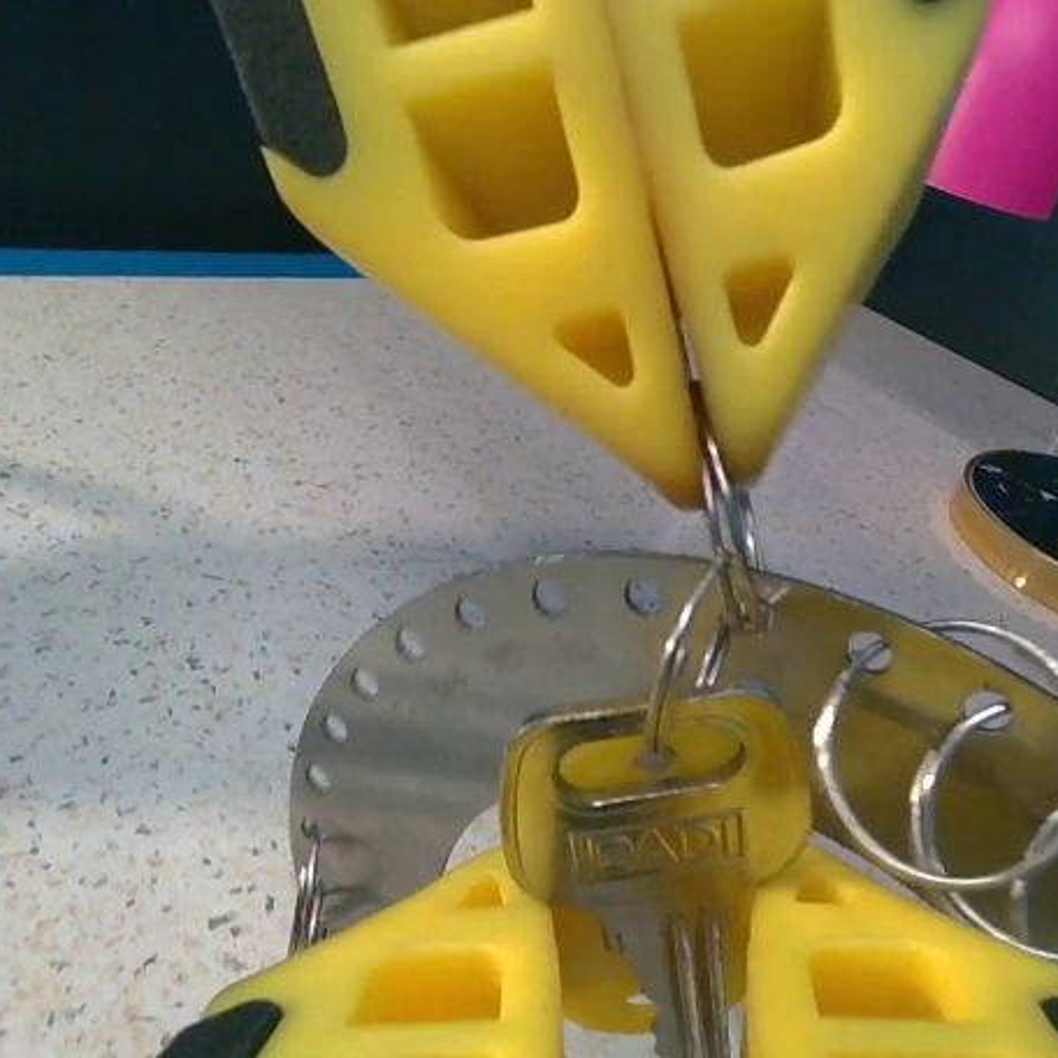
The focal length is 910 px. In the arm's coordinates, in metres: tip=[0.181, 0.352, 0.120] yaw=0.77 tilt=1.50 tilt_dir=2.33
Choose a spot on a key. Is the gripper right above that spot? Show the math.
Key: pixel (667, 852)
Going straight down, the gripper lands at: (655, 903)
Gap right in the picture ≈ -0.002 m
Gap up in the picture ≈ -0.004 m
Picture right, in the arm's axes = (cos(yaw), sin(yaw)) = (cos(0.77), sin(0.77)) = (0.718, 0.696)
Picture up, in the arm's axes = (-sin(yaw), cos(yaw)) = (-0.696, 0.718)
Move = gap right × picture right + gap up × picture up = -0.002 × (0.718, 0.696) + (-0.004) × (-0.696, 0.718) = (0.001, -0.004) m
Goal = tip + move = (0.181, 0.352) + (0.001, -0.004) = (0.182, 0.348) m
Length of the move = √(0.001² + (-0.004)²) = 0.004 m
Lined up (within 0.02 m)? 0.004 < 0.02, so yes
